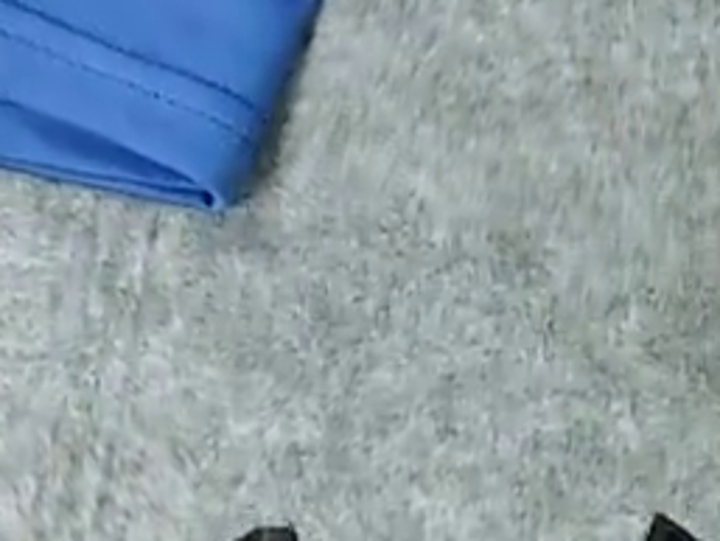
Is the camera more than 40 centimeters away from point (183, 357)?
no
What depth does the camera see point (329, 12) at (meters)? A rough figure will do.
approximately 0.24 meters
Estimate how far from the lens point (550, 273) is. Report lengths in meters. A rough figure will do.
approximately 0.24 meters
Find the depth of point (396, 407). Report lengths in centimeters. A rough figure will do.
approximately 24 centimeters
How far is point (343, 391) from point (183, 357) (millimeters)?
approximately 31 millimeters
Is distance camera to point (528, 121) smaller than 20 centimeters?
no
